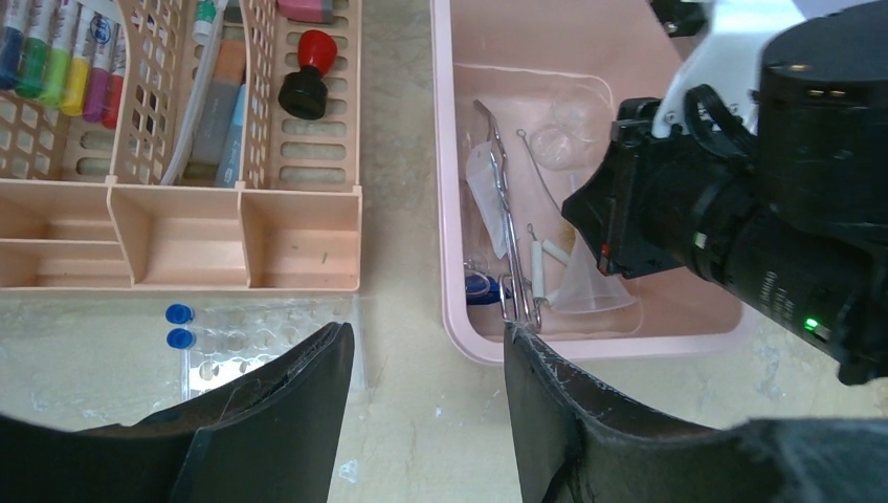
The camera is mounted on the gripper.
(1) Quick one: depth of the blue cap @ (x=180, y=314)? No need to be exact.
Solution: Roughly 290 mm
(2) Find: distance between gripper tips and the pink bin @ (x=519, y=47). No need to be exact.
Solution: Roughly 341 mm
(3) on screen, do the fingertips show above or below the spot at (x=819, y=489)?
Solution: Above
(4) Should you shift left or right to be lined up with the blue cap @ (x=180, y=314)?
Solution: Left
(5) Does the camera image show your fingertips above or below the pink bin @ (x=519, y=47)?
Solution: Below
